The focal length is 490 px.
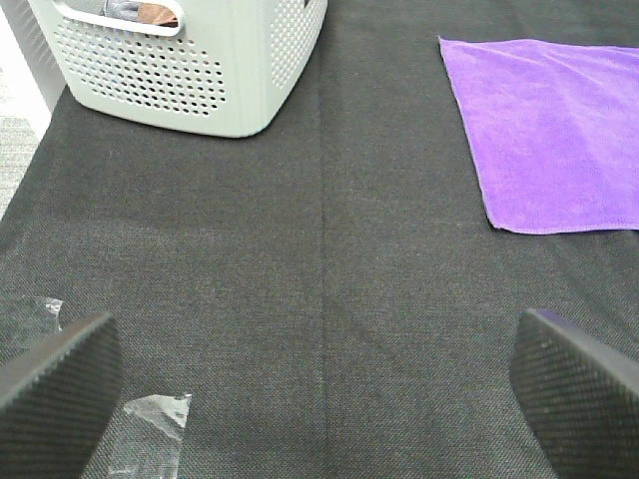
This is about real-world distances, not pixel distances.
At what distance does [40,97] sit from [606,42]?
690 mm

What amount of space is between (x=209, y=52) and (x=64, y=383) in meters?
0.385

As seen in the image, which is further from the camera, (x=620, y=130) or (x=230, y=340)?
(x=620, y=130)

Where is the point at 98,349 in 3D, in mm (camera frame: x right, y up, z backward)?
(-48, -29, -108)

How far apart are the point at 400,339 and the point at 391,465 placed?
0.088m

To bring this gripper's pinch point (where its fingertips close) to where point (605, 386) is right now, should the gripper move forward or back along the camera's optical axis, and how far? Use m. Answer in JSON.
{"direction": "back", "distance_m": 0.033}

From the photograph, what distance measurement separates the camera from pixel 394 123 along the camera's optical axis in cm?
53.6

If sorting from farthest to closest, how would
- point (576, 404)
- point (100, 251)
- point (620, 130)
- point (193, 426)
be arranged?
point (620, 130), point (100, 251), point (193, 426), point (576, 404)

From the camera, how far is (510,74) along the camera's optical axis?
592 mm

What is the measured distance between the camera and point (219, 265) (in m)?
0.408

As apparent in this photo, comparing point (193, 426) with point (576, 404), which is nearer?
point (576, 404)

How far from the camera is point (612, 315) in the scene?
0.393 meters

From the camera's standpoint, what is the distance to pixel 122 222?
1.429 feet

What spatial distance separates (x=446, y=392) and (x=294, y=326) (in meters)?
0.118

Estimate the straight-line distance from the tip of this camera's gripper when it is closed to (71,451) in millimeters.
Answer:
55

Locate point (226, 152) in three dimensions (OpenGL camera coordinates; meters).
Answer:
(-0.093, 0.066, -0.498)

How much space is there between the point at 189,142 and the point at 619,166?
1.434ft

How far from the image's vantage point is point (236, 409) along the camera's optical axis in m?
0.332

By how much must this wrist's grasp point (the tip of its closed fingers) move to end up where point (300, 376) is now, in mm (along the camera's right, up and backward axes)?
(-12, -81, -228)

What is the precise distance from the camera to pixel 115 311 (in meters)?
0.377

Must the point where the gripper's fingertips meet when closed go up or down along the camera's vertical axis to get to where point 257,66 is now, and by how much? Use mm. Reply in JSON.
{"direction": "up", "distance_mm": 172}

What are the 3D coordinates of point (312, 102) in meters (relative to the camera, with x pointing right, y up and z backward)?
(-0.006, 0.130, -0.555)

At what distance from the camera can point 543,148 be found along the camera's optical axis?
1.689 feet

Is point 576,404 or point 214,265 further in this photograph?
point 214,265

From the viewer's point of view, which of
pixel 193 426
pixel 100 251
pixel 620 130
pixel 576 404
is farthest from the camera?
pixel 620 130

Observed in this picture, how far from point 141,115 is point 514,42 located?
0.463 meters

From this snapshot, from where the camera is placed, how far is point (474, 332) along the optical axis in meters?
0.377
